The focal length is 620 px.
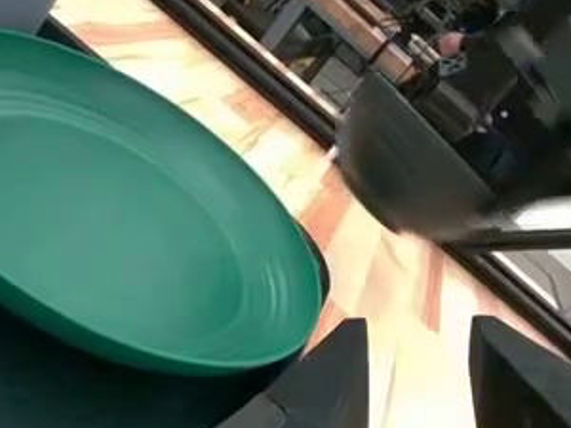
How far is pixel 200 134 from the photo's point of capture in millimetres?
472

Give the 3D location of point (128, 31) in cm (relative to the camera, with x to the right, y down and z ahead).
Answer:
(-14.9, -17.6, 62.8)

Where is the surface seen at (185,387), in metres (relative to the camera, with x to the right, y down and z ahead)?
(-0.049, 0.087, 0.316)

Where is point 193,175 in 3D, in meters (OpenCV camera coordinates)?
(-0.065, -0.027, 0.461)

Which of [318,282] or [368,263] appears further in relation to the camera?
[368,263]

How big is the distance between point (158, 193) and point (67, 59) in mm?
104

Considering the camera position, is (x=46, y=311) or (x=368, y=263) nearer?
(x=46, y=311)

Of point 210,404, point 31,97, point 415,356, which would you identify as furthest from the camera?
point 415,356

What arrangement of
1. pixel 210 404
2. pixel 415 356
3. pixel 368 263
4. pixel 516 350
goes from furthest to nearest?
pixel 368 263 → pixel 415 356 → pixel 210 404 → pixel 516 350

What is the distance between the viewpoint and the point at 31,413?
256 millimetres

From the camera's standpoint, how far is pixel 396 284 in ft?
1.91

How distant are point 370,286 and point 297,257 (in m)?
0.14

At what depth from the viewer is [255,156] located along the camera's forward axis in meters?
0.60

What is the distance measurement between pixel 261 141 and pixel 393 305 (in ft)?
0.71

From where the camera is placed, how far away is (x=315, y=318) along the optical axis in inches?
14.83

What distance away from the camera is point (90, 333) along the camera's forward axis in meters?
0.26

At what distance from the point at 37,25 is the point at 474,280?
54.7 centimetres

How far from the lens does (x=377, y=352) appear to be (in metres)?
0.46

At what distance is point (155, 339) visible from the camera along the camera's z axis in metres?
0.32

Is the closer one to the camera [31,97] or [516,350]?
[516,350]

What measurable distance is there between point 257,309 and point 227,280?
0.03m

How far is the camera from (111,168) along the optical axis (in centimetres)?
41.8

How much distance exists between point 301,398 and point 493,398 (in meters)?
0.03
